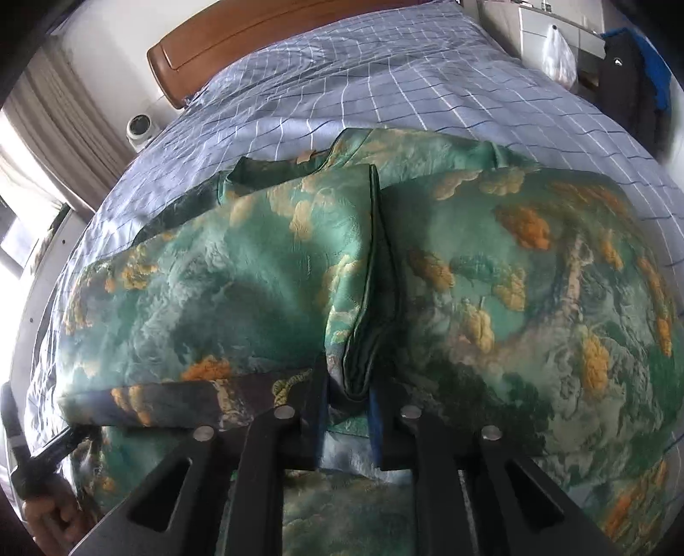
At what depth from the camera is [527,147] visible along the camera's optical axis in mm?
198

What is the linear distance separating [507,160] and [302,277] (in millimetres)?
186

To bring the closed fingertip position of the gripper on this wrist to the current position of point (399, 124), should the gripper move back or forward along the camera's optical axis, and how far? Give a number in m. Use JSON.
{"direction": "forward", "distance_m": 0.134}

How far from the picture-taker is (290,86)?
1.748 ft

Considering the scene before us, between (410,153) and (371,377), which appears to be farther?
(410,153)

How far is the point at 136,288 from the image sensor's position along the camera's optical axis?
15.4 centimetres

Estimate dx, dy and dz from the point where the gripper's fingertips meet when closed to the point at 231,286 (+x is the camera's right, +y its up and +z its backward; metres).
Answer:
(-0.066, 0.041, -0.010)

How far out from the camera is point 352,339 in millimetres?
97

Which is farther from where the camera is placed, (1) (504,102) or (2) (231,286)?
(1) (504,102)

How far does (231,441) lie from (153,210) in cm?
44.4

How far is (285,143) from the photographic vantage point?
307 mm

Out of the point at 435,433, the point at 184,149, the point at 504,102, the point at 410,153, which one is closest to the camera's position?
the point at 435,433

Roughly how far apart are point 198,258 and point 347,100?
1.221 ft

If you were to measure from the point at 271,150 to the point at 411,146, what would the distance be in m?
0.20

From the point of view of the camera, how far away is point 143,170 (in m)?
0.55

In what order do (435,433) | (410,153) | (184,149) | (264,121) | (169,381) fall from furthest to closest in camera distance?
(184,149)
(264,121)
(410,153)
(169,381)
(435,433)

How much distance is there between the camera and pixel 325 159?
0.774 ft

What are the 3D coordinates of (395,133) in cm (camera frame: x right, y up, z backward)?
(4.6, 14.8, -20.8)

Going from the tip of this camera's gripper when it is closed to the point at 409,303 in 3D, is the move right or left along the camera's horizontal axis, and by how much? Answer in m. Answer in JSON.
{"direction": "right", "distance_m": 0.026}

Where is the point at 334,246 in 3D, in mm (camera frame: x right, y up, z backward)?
(-5, 21, -116)

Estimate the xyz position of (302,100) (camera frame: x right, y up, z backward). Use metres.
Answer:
(-0.087, 0.386, -0.416)

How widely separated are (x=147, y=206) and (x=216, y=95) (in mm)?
851

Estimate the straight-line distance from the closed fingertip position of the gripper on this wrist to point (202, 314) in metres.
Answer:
0.09

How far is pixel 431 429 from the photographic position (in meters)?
0.07

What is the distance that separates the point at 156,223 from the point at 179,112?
2.05 meters

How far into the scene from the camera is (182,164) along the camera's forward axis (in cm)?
42.1

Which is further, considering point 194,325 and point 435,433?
point 194,325
